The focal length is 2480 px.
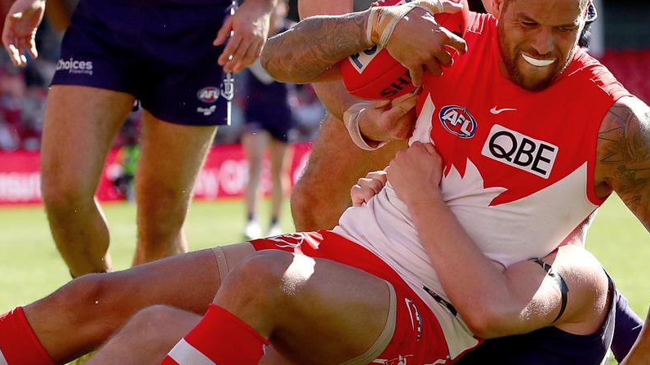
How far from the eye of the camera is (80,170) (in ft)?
31.0

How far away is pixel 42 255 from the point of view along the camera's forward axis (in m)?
21.7

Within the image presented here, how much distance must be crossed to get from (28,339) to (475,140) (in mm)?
1322

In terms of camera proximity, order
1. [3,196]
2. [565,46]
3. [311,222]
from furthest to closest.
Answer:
[3,196] > [311,222] > [565,46]

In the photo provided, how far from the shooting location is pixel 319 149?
944 centimetres

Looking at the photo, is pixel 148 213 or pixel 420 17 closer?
pixel 420 17

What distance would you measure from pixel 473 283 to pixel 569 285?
13.4 inches

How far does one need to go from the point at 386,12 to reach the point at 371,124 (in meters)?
0.61

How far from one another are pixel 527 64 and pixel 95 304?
1375 millimetres

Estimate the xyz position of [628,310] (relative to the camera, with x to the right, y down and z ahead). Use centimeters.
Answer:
(92, 39, 750)

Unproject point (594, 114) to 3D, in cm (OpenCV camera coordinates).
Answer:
(68, -17, 625)

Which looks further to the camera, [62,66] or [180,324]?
[62,66]

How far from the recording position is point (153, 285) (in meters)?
6.82

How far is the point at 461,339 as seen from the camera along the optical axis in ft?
20.9

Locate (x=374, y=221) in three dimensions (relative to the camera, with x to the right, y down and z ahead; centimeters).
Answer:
(13, 11, 668)

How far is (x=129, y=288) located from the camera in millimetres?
6735

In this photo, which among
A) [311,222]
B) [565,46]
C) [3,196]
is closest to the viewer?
[565,46]

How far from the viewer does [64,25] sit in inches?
2288

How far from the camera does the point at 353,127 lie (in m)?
7.35

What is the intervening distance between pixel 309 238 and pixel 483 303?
0.59 m

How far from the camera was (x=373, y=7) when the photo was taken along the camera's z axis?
6.71 meters

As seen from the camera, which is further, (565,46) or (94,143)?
(94,143)

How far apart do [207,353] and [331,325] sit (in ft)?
1.11
